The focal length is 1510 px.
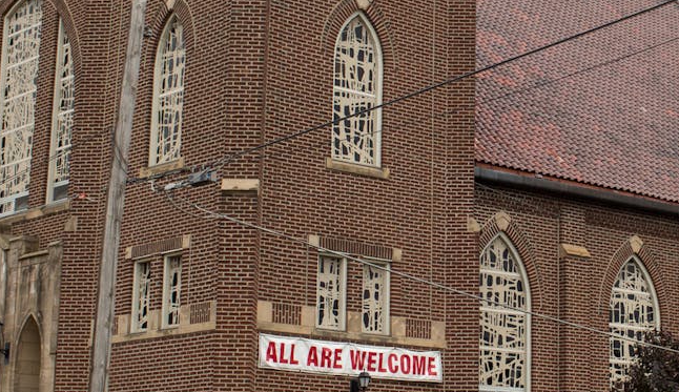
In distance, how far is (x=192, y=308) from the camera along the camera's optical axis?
918 inches

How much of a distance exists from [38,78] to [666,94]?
14.6 metres

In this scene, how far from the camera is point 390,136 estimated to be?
24932 millimetres

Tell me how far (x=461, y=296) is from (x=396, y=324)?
1568 millimetres

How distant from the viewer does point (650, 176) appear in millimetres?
30974

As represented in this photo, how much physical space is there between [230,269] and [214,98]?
2.87 m

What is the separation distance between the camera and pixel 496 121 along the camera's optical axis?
29.2m

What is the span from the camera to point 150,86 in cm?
2560

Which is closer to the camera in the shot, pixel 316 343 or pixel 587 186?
pixel 316 343

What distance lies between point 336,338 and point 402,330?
1.34 metres

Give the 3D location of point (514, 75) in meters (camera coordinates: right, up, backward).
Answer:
(3.60, 2.48, -30.95)

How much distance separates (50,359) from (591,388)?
998cm

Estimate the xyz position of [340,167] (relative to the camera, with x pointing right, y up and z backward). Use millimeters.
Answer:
(11, 453, -24168)

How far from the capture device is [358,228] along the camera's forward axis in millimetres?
24260

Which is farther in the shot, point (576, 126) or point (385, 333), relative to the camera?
point (576, 126)

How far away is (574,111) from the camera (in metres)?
31.5

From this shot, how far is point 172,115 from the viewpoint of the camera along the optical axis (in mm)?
25237

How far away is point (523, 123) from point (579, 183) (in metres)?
1.86

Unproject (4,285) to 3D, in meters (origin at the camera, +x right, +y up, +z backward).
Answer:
(-6.14, -1.64, -28.21)

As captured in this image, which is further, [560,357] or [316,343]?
[560,357]

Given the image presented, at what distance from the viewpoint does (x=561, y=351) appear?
92.3ft
